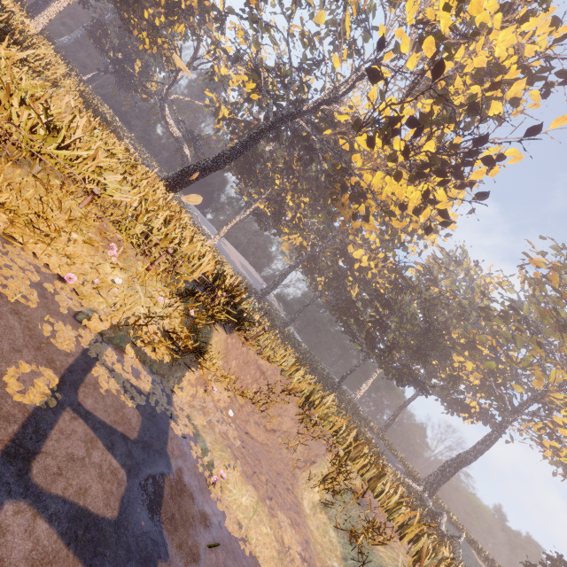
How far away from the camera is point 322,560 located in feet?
21.4

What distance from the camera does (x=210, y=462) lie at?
560 cm

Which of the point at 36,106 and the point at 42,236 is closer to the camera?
the point at 42,236

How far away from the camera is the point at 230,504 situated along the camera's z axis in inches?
209

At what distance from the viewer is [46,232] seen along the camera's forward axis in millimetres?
5355

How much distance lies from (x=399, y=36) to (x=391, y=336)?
25008mm

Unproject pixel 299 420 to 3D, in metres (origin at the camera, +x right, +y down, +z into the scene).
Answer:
(0.56, 4.92, 10.20)

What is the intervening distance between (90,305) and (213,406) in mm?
3879

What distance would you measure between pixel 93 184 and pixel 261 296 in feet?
119

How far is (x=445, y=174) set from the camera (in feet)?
50.6

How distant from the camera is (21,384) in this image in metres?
3.26

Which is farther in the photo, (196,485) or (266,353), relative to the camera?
(266,353)

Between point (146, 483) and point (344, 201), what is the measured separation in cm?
2598

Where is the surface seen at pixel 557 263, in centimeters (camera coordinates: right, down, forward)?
(3437, -250, 3553)

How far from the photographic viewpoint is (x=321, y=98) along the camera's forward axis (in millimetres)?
18891

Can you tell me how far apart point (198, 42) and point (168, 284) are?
5596 cm

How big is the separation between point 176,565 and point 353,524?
6.54 m

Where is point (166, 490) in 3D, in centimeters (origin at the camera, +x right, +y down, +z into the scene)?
(-171, 303, 415)

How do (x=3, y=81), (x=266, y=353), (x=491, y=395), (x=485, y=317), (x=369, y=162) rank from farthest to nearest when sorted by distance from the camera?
(x=491, y=395), (x=485, y=317), (x=369, y=162), (x=266, y=353), (x=3, y=81)

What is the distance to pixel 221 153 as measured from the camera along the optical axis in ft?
61.0

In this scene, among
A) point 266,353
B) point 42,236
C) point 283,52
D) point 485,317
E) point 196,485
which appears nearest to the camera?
point 196,485

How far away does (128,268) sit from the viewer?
6.95m

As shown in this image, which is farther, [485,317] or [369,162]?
[485,317]
